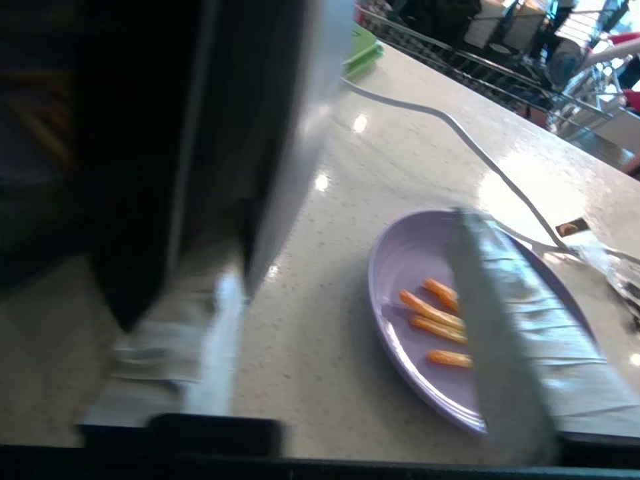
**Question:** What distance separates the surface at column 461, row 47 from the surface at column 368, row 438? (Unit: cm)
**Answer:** Roughly 93.0 centimetres.

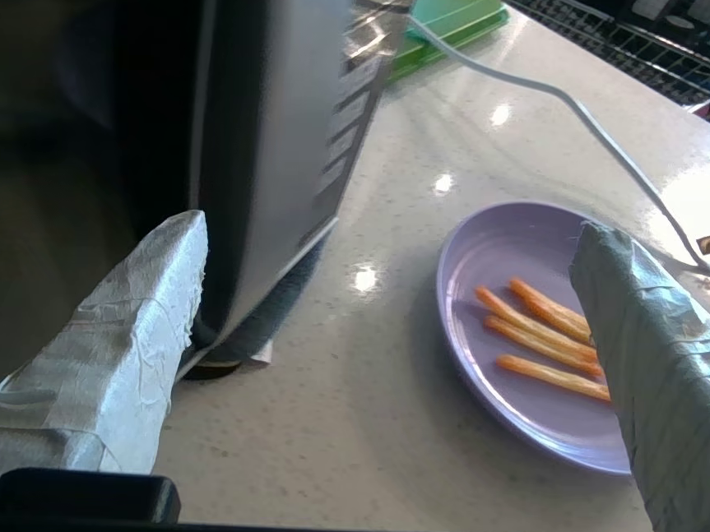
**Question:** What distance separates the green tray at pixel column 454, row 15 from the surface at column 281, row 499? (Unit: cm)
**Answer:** Roughly 47.1 centimetres.

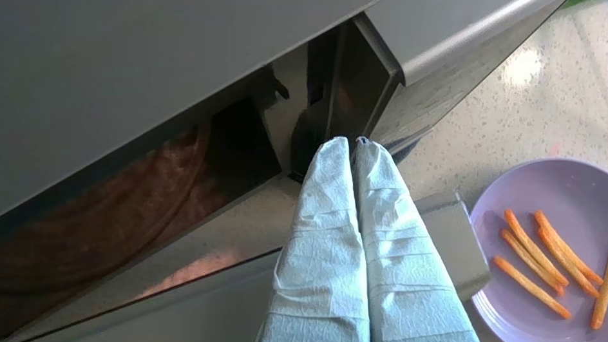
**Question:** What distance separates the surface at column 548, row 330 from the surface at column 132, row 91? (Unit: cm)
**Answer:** Roughly 42.8 centimetres.

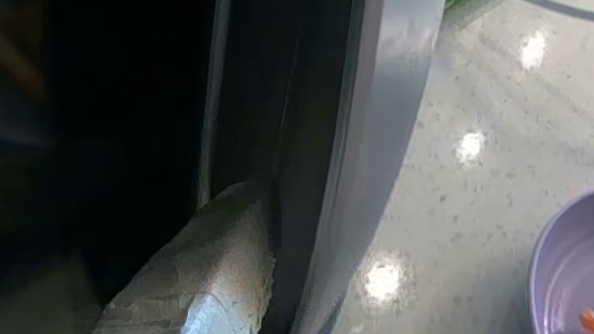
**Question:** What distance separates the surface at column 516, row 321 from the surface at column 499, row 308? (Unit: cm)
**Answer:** Roughly 1.0 centimetres.

